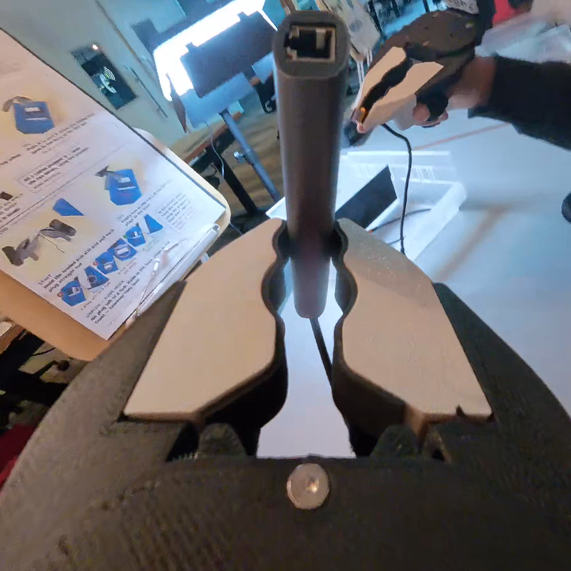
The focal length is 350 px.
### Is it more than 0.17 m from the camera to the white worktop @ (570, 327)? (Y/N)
Y.

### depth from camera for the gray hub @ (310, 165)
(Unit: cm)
8 cm.

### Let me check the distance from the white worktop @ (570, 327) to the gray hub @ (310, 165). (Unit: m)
0.40 m.

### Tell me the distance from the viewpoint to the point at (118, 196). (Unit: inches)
21 in.

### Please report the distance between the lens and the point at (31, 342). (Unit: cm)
151 cm.

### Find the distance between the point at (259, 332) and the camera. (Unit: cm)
8 cm.

